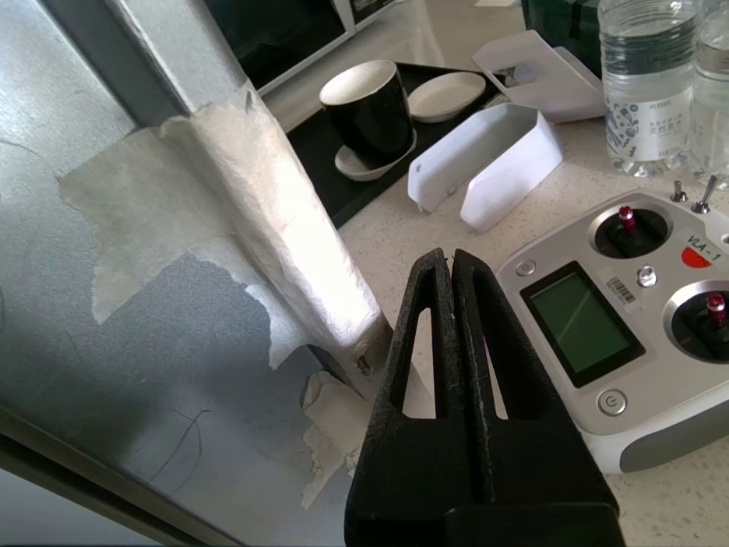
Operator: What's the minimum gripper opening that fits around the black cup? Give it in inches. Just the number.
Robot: 3.4
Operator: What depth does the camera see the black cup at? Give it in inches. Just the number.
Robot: 21.0
